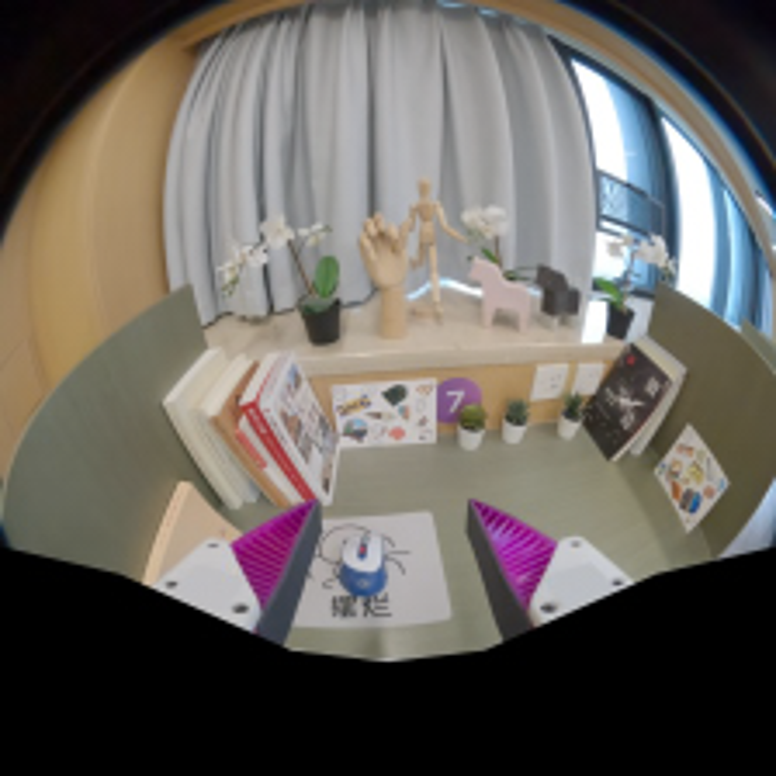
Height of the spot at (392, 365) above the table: 0.183 m
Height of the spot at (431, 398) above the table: 0.106 m
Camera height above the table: 0.464 m
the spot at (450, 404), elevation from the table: 0.083 m
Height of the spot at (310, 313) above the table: 0.285 m
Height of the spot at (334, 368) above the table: 0.186 m
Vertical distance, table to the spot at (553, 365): 0.163 m
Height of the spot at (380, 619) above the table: 0.000 m
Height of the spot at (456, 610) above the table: 0.000 m
